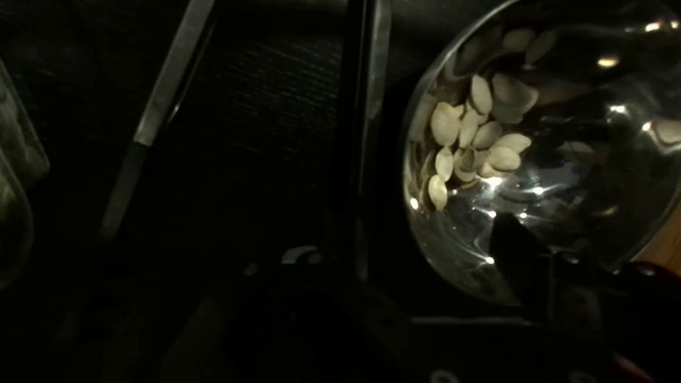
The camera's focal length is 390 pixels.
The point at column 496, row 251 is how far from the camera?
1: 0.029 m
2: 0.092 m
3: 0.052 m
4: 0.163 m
4: 0.163 m
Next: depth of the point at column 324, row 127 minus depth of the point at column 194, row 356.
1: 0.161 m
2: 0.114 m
2: 0.114 m
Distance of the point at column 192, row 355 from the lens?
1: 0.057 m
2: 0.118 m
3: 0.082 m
3: 0.082 m
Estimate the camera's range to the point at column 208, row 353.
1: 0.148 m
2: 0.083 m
2: 0.083 m
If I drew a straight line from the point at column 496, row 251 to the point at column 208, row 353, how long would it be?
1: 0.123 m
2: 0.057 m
1: 0.123 m
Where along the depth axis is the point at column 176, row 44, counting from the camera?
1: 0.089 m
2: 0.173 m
2: 0.173 m
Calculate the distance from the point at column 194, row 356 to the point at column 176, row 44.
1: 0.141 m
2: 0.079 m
1: 0.141 m
